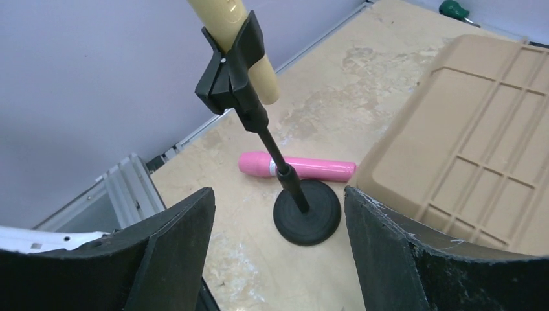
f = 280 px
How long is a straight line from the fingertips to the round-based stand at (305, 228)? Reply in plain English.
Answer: About 0.298 m from the round-based stand.
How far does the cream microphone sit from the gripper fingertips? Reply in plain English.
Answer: The cream microphone is 0.136 m away.
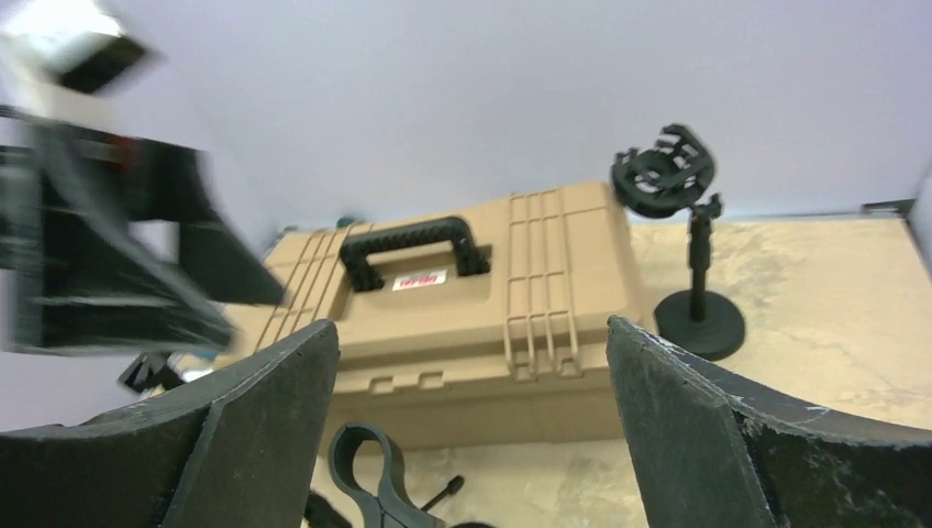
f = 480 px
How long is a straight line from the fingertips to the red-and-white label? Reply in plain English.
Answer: About 0.362 m from the red-and-white label.
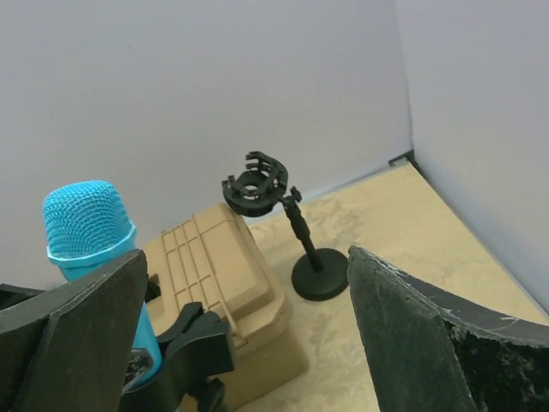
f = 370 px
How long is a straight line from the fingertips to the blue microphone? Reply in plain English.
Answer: About 0.091 m from the blue microphone.
